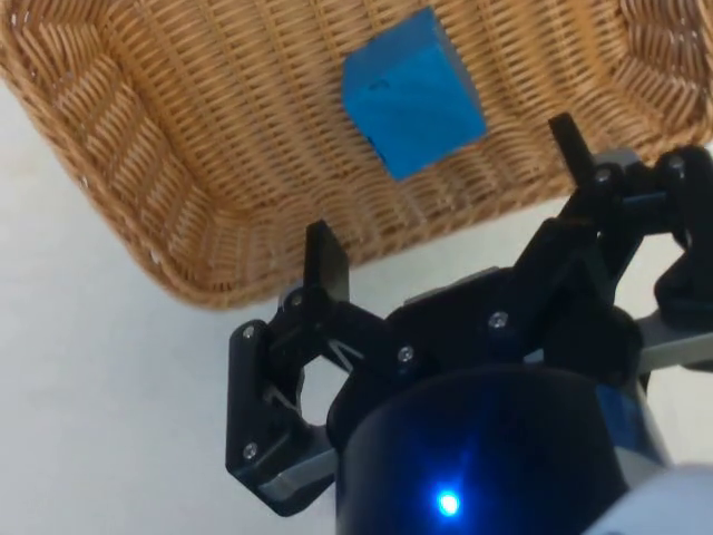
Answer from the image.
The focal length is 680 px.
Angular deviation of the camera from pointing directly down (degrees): 36 deg
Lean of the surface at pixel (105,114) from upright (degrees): 18 deg
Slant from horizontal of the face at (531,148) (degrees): 77 deg
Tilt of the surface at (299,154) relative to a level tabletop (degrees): 1 deg
